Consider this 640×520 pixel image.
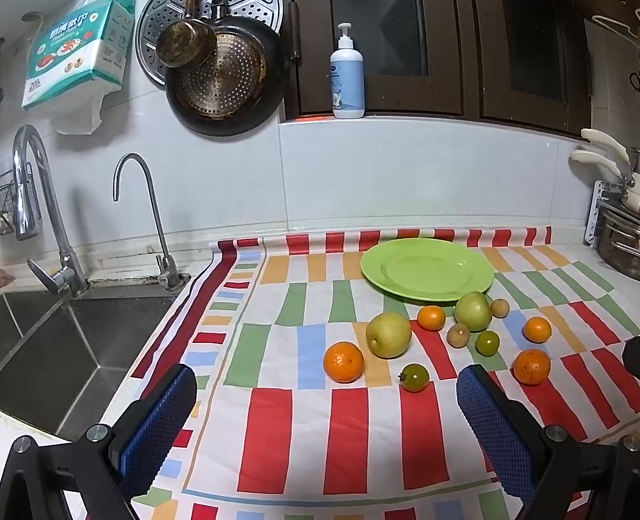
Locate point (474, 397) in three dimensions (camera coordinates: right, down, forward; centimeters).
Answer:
(5.2, 4.6, 9.0)

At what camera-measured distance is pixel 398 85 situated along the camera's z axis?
0.544 meters

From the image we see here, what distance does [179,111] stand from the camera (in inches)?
18.77

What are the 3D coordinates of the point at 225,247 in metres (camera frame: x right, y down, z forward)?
(-0.185, -0.026, 0.595)

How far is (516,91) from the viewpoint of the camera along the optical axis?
522mm

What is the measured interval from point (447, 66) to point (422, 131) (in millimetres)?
177

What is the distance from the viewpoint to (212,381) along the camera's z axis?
12.00 inches

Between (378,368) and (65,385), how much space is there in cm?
65.5

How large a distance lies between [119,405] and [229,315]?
19.4cm

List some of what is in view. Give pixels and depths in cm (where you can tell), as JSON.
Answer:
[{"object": "green plate", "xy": [428, 270], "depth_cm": 50.0}, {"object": "soap bottle", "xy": [348, 75], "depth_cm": 48.4}, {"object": "steel sink", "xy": [38, 344]}]

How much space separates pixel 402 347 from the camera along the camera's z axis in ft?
1.035

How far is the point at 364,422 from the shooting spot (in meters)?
0.254

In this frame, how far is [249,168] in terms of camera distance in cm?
55.4

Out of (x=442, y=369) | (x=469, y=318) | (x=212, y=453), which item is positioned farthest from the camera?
(x=469, y=318)

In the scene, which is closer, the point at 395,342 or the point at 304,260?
the point at 395,342

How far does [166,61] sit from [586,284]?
2.615 ft

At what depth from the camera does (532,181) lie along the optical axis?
0.546 meters

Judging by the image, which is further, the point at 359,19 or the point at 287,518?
the point at 359,19
